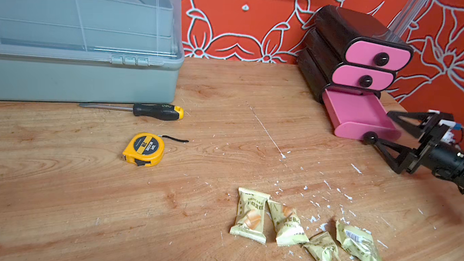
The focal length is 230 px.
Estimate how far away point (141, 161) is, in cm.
37.5
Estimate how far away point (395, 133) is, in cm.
55.0
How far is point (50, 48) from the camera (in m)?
0.351
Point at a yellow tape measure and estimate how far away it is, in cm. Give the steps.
Location: (145, 150)
Edges: (152, 165), (157, 135)
Apparent span = √((157 - 152)² + (165 - 135)²) = 30 px
Real span ≈ 5.3 cm
Depth = focal length · real span / apparent span = 230 · 5.3 / 30 = 40.6 cm
